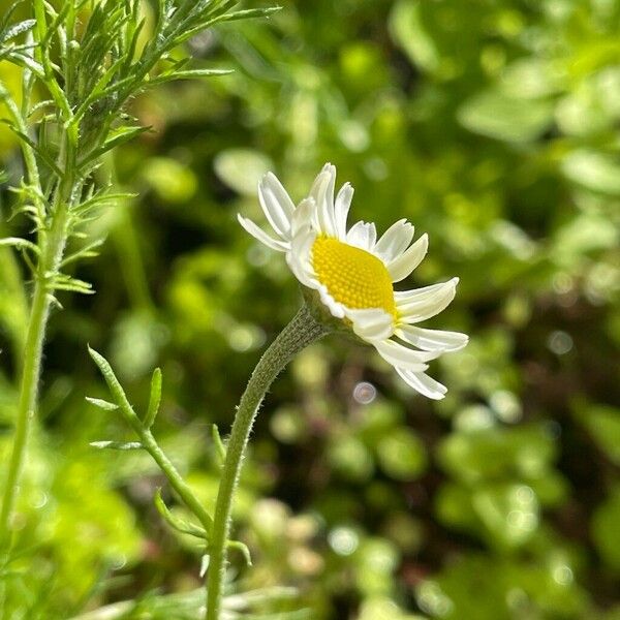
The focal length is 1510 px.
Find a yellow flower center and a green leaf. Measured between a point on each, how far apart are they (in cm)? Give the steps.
Yellow flower center: pixel (352, 275), depth: about 12.5 cm
Green leaf: pixel (505, 116), depth: about 28.8 cm
Difference in the image plane: about 4.8 cm
Depth difference = 28.8 - 12.5 = 16.3 cm
Total distance = sqrt(difference in the image plane^2 + depth difference^2) = sqrt(4.8^2 + 16.3^2) = 17.0 cm
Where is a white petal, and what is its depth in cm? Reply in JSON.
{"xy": [324, 199], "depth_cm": 12.8}
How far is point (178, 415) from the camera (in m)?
0.261
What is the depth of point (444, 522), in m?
0.272
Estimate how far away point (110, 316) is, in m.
0.279
